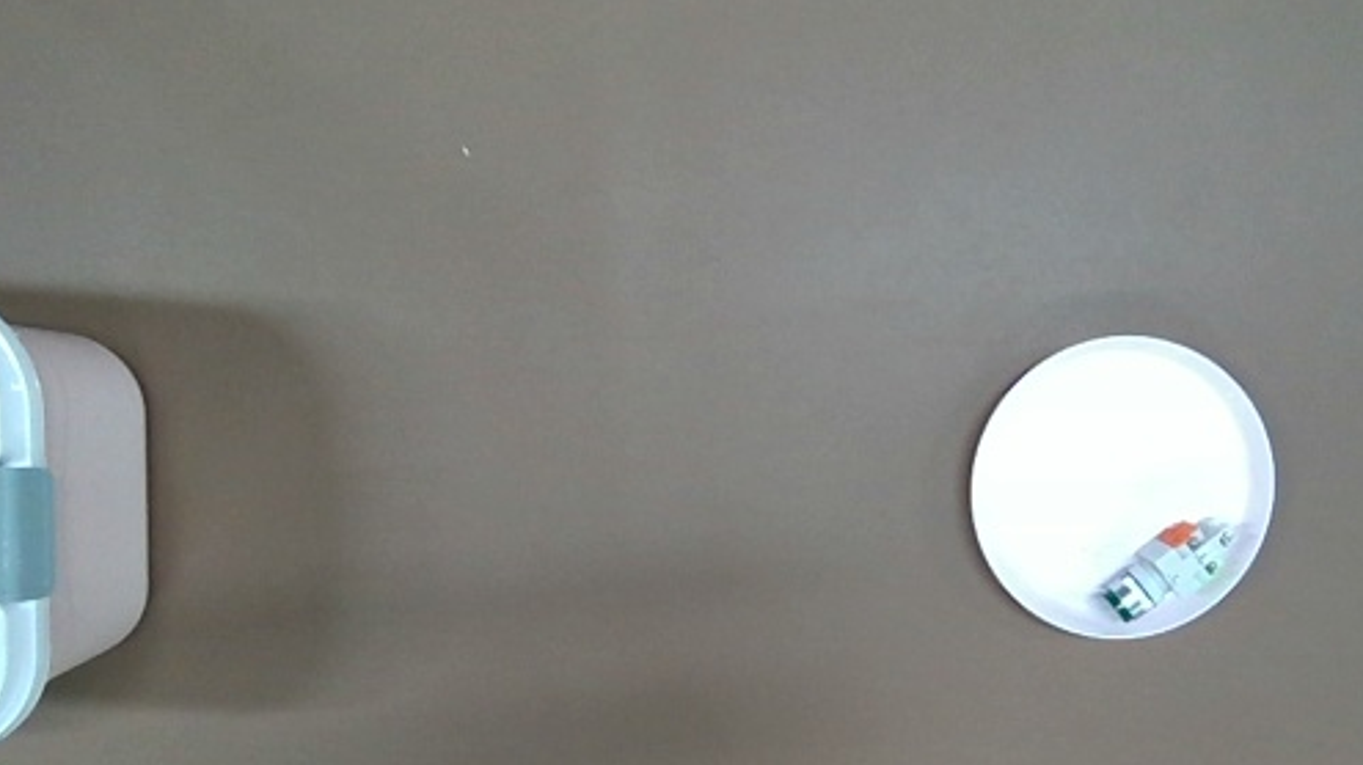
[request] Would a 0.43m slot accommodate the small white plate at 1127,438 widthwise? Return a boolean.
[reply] True
